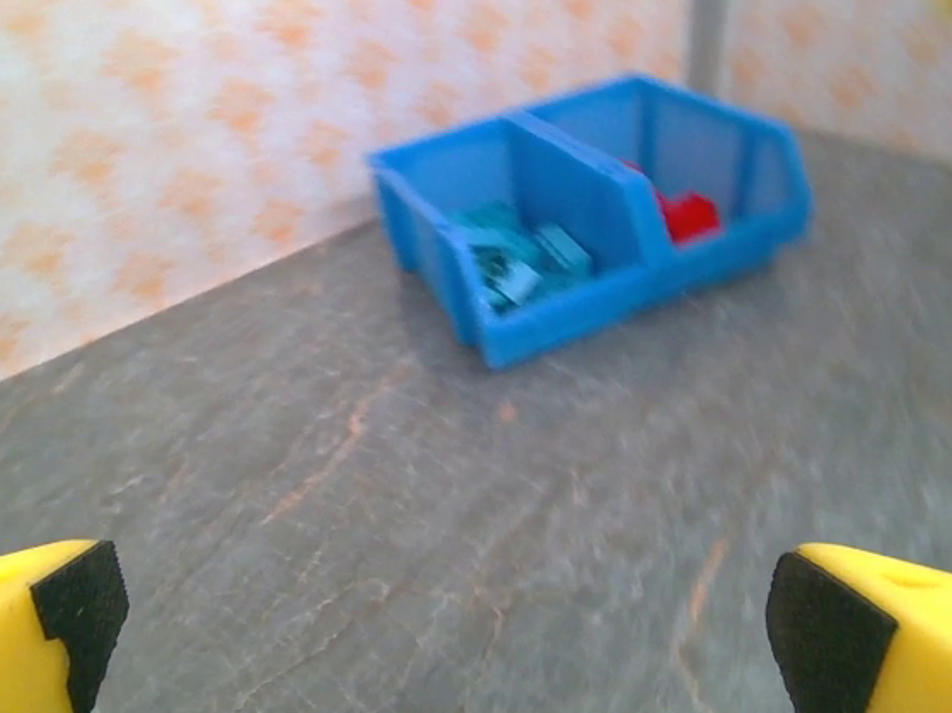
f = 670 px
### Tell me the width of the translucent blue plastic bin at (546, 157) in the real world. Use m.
0.350 m

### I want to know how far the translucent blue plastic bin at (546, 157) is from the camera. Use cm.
59.5 cm

